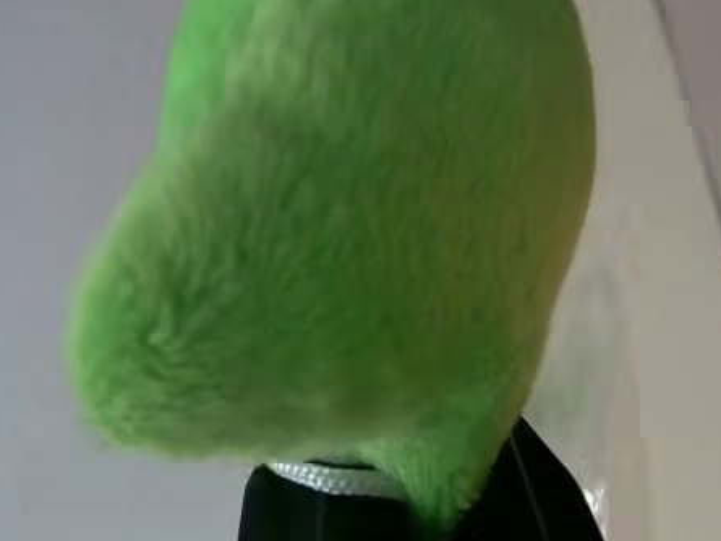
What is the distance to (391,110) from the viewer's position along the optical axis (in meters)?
0.070

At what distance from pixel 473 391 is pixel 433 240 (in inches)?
0.68

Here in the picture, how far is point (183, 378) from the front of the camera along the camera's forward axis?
66 mm

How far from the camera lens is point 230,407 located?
6.8 cm

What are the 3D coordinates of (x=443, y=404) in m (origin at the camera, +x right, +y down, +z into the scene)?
(0.009, 0.014, 0.069)

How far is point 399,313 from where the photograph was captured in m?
0.071

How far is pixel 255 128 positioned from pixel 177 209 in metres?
0.012

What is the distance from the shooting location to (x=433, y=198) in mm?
72

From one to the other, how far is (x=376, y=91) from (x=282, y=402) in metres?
0.035

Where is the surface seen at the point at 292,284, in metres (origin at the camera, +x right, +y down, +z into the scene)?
(-0.007, 0.002, 0.069)

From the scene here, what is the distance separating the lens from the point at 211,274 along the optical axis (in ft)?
0.219

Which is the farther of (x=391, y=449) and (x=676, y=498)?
(x=676, y=498)

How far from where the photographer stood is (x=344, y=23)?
0.223ft

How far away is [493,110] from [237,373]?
41 mm

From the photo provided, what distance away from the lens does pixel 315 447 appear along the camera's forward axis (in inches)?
2.69

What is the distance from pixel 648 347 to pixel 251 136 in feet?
0.906

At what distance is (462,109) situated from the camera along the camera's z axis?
72 millimetres

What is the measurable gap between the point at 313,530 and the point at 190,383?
20 millimetres

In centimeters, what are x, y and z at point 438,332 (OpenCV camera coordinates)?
(0.9, 0.7, 7.1)

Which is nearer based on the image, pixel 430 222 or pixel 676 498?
pixel 430 222

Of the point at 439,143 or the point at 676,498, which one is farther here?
the point at 676,498
